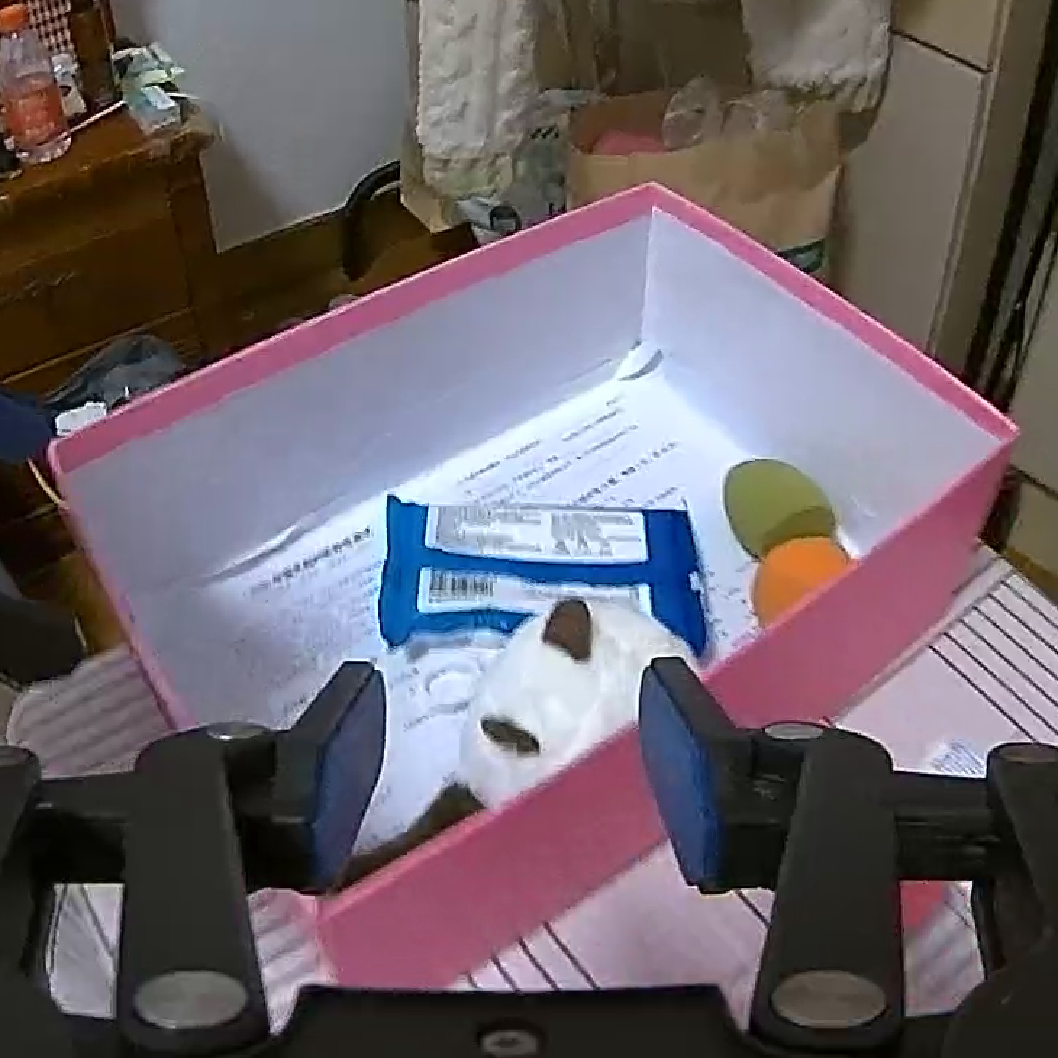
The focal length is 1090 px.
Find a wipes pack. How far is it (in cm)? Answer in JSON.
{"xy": [463, 568], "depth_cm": 41.4}
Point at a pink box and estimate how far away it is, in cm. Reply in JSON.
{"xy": [615, 352], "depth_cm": 51.2}
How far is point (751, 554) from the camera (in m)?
0.43
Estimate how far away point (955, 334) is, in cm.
133.3
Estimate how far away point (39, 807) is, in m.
0.09
